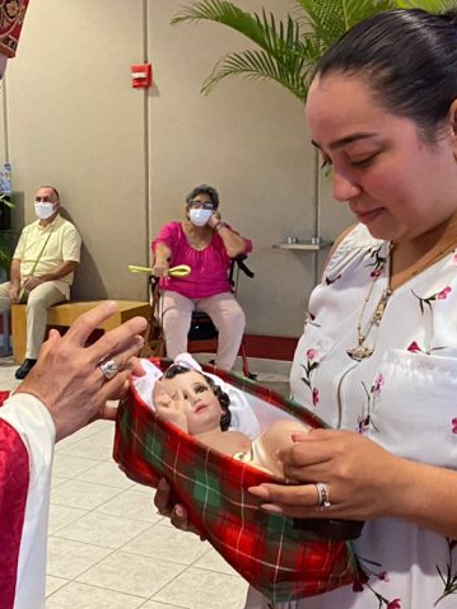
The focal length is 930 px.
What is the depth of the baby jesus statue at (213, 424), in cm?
135.0
